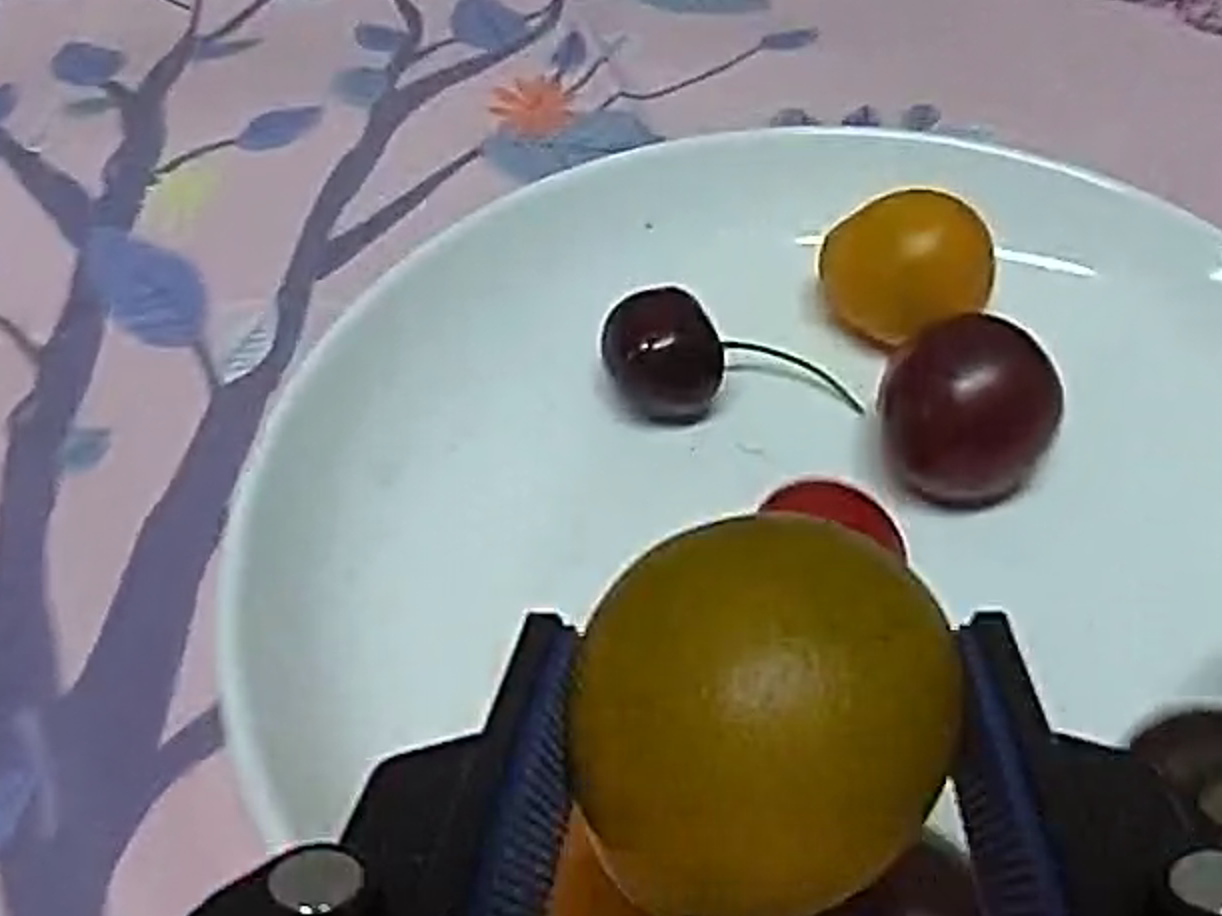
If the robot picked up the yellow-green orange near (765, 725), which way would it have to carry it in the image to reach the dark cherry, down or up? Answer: up
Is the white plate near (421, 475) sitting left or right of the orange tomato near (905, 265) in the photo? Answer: left
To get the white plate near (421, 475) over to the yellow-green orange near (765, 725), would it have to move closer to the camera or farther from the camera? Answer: closer
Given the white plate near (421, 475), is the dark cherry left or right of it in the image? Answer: right
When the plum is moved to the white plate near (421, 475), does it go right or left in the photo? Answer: left
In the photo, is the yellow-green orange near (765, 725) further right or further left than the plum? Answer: left
